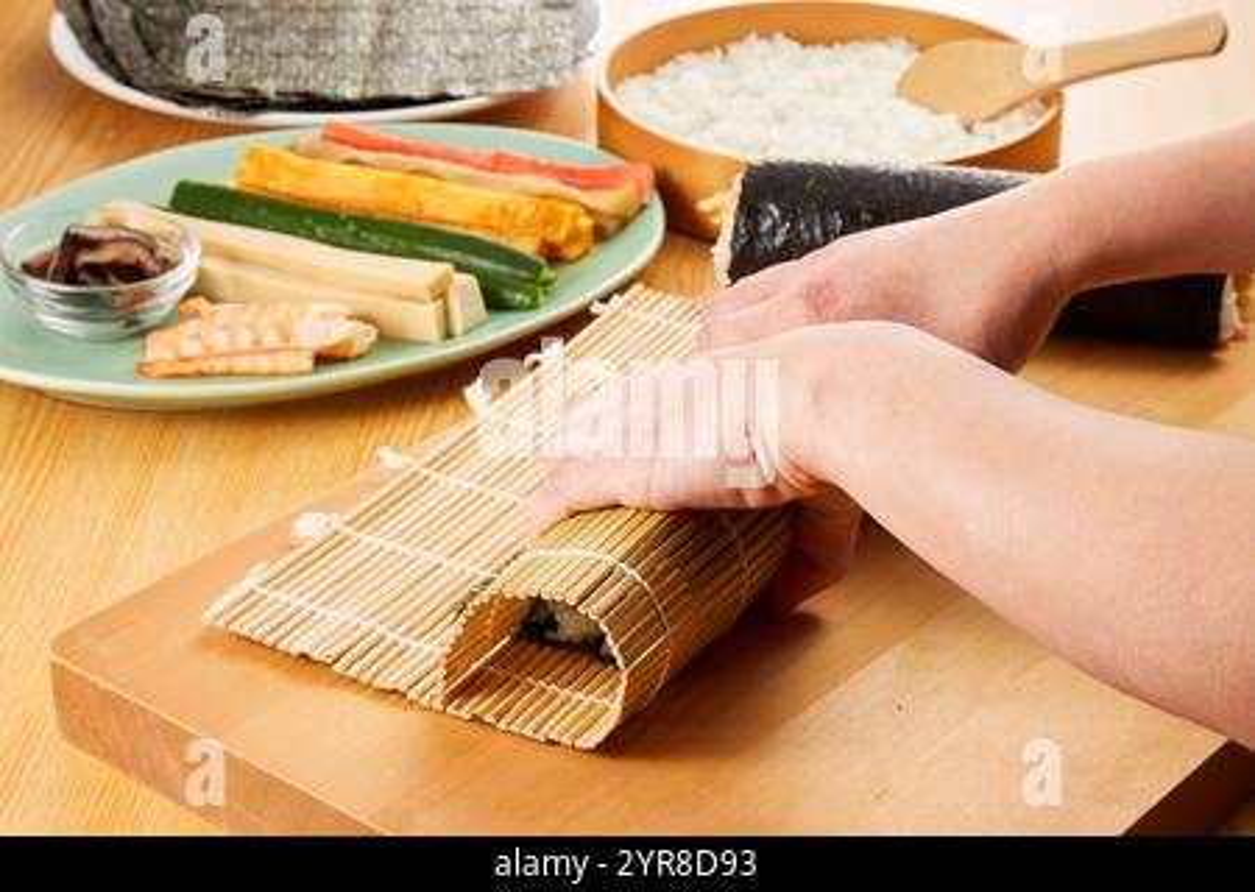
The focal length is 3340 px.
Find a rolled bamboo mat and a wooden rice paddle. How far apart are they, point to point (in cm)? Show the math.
Rolled bamboo mat: at (486, 578), depth ≈ 126.1 cm
Wooden rice paddle: at (1044, 68), depth ≈ 158.3 cm
Difference in the image plane ≈ 34.0 cm
Depth difference = 158.3 - 126.1 = 32.2 cm
Straight-line distance = sqrt(difference in the image plane^2 + depth difference^2) = sqrt(34.0^2 + 32.2^2) = 46.8 cm
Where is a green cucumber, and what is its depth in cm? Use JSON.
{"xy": [377, 238], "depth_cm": 150.3}
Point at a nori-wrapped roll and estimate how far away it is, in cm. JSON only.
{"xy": [932, 190], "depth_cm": 141.2}
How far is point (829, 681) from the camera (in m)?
1.245
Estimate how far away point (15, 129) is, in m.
1.708
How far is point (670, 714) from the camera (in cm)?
122.8
